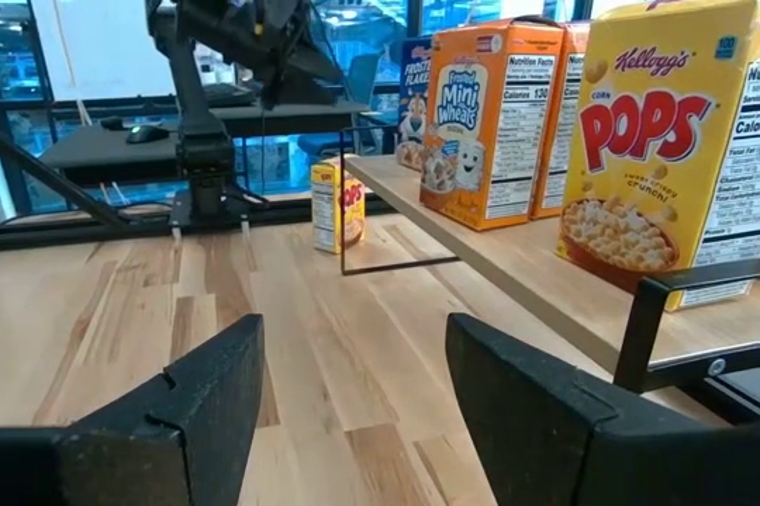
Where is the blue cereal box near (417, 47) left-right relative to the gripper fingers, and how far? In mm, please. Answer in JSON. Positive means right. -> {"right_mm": 80}
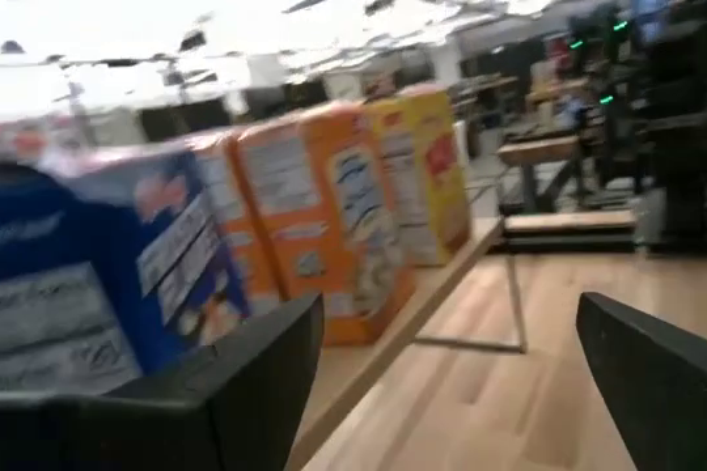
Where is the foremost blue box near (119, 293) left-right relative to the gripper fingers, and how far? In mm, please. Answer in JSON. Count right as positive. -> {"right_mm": -98}
